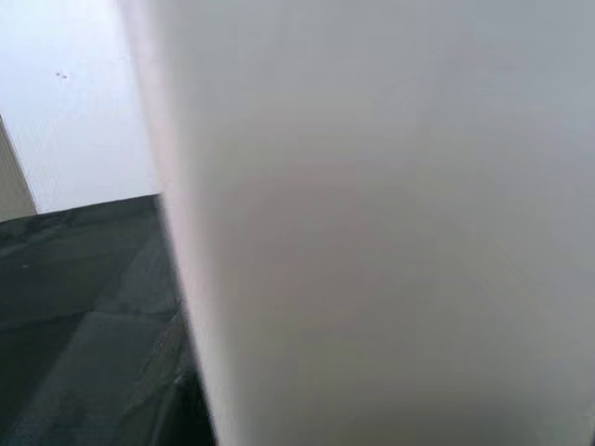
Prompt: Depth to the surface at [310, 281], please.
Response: It's 6.2 centimeters away.

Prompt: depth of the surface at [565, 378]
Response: 6.8 centimeters or so.

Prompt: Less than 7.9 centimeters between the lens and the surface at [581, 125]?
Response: Yes.

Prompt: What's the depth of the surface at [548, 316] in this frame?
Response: It's 6.2 centimeters away.

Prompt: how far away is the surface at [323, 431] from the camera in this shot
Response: I'd say 7.3 centimeters.

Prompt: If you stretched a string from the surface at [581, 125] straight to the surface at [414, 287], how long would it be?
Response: It's about 3.3 centimeters.

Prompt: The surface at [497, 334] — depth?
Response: Maybe 6.4 centimeters.

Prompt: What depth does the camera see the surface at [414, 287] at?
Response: I'd say 6.2 centimeters.

